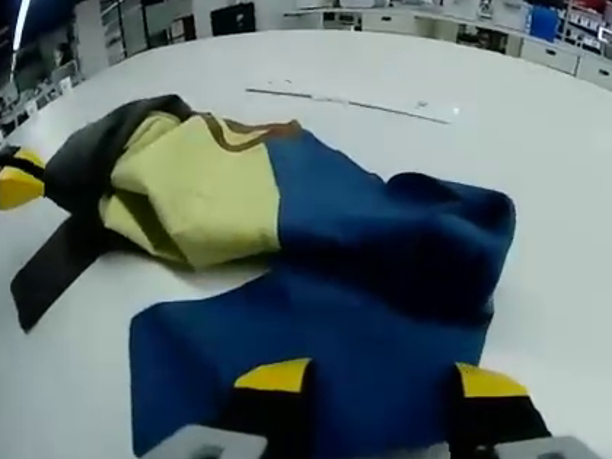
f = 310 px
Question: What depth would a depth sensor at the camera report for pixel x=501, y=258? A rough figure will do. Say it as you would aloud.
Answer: Ten centimetres

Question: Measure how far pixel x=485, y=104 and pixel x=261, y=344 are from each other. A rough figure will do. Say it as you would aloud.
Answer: Thirty-eight centimetres

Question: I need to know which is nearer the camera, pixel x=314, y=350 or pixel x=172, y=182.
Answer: Pixel x=314, y=350

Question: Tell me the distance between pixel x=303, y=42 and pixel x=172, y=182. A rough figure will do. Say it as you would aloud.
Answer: Sixty-nine centimetres

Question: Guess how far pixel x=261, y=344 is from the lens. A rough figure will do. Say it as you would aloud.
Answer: Thirteen centimetres

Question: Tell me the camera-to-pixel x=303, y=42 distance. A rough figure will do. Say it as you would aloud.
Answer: Sixty-nine centimetres

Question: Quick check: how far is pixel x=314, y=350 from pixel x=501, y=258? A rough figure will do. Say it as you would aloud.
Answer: Nine centimetres

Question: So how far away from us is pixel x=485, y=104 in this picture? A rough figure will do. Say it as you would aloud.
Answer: Thirty-two centimetres

